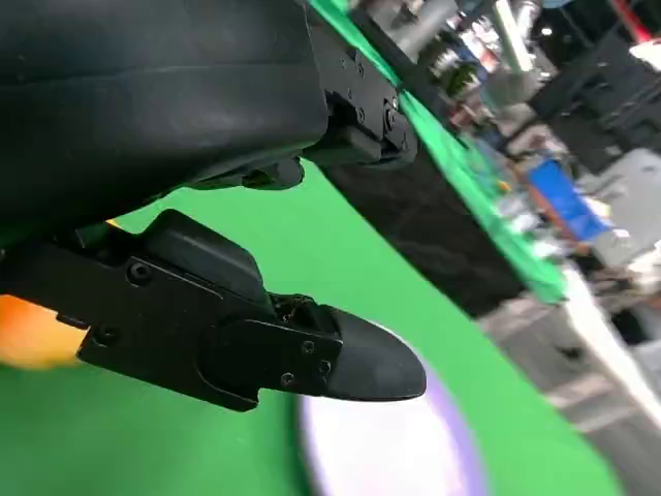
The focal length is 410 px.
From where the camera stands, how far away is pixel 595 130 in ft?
7.502

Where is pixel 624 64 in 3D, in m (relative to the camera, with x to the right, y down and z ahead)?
(1.525, -0.983, 2.126)

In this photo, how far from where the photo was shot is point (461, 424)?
364 mm

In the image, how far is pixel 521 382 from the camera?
63.0 centimetres

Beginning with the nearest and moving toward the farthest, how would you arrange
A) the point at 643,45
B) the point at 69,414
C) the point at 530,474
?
the point at 69,414 < the point at 530,474 < the point at 643,45

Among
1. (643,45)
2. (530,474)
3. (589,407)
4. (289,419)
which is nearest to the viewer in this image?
(289,419)

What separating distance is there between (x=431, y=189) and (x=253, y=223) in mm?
704

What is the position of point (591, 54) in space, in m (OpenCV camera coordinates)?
(1.411, -1.085, 2.222)

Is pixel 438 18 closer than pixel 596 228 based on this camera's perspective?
No

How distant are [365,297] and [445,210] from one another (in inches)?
25.35

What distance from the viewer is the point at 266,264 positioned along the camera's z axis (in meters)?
0.357

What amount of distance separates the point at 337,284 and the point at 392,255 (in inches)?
6.89

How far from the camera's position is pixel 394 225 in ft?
3.459

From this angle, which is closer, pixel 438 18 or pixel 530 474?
pixel 530 474

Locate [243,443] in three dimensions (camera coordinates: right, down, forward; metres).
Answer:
(-0.053, 0.112, 0.232)

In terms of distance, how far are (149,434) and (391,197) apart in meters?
0.884

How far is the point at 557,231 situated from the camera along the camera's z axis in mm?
1128

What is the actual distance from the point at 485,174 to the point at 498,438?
954mm

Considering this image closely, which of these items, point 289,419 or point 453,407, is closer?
point 289,419

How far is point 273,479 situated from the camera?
0.754 ft

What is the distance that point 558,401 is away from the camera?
1.345 m

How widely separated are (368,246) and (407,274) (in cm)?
7.8

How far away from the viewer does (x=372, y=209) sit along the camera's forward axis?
1.041 meters
